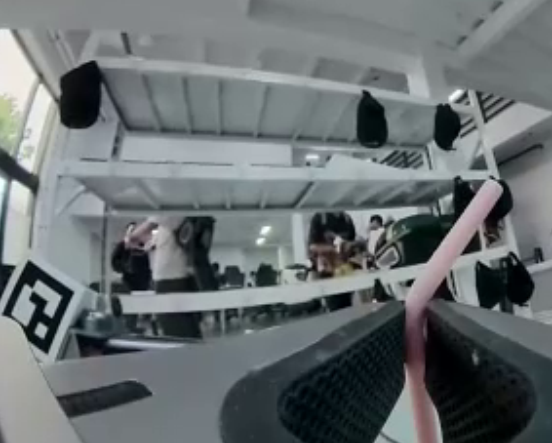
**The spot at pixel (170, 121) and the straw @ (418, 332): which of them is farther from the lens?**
the spot at pixel (170, 121)

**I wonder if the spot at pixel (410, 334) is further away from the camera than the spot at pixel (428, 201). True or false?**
false

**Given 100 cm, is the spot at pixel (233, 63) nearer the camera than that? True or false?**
false

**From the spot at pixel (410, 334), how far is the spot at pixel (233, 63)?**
approximately 314 cm

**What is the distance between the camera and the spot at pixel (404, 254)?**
approximately 126 cm

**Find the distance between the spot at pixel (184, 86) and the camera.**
approximately 131 cm

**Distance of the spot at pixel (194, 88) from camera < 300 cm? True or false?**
true

